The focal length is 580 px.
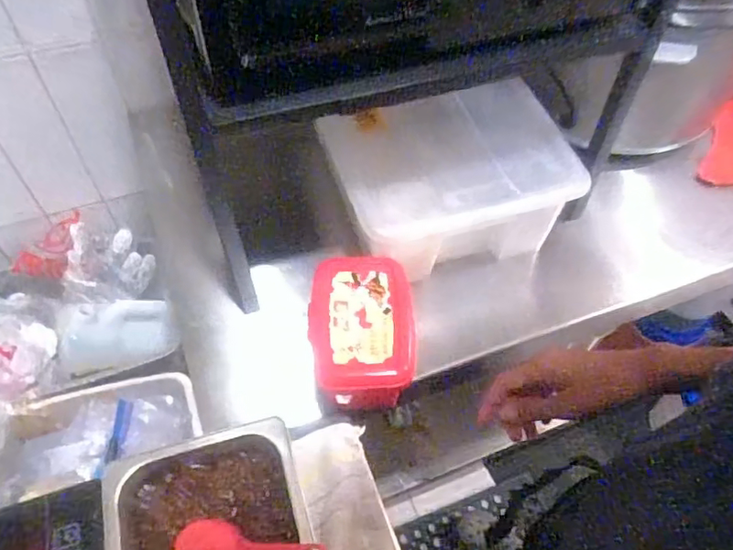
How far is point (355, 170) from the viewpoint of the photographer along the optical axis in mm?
671

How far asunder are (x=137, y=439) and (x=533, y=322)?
1.998ft

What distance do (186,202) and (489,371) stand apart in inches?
20.85

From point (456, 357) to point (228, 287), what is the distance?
0.297m

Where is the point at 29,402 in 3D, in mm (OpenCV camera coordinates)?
(-519, 197, 899)

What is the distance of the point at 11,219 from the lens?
1.015m

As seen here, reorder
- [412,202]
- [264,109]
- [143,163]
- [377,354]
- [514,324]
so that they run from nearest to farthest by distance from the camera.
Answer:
[264,109]
[377,354]
[412,202]
[514,324]
[143,163]

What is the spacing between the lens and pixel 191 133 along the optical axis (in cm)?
52.3

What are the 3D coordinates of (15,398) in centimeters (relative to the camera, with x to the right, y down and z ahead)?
(-54.1, 19.0, 89.9)

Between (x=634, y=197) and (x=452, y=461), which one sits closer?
(x=634, y=197)

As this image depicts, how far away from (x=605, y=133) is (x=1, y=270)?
3.355 ft

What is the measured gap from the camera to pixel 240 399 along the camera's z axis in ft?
2.236

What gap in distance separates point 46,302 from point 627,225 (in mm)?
958

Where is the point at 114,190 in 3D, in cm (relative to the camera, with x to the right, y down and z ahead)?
(-44.6, -15.0, 103.2)

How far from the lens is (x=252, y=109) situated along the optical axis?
0.521 meters

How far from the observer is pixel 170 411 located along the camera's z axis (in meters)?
0.911

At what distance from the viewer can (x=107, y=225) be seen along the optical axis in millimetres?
1068

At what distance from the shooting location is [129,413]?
915mm

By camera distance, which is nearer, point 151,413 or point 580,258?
point 580,258

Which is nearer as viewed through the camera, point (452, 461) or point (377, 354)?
point (377, 354)

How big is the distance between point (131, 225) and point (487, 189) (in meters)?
0.698

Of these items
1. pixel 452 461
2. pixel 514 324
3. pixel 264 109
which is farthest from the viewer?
pixel 452 461

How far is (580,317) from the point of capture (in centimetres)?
74.4
